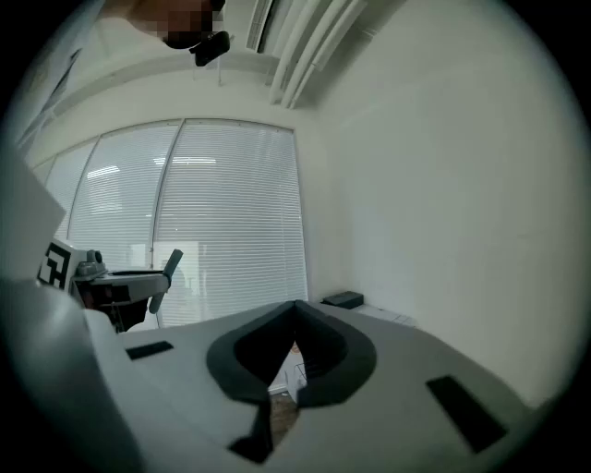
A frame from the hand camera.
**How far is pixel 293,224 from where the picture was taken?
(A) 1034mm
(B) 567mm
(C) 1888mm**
(A) 1034mm

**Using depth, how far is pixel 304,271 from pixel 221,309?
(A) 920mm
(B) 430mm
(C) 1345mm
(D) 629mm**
(D) 629mm

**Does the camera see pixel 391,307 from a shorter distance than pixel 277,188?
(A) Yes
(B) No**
(A) Yes

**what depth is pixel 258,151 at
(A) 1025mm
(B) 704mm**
(A) 1025mm

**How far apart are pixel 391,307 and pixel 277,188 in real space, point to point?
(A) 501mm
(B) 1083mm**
(B) 1083mm

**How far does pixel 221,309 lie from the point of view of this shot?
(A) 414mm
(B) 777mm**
(B) 777mm

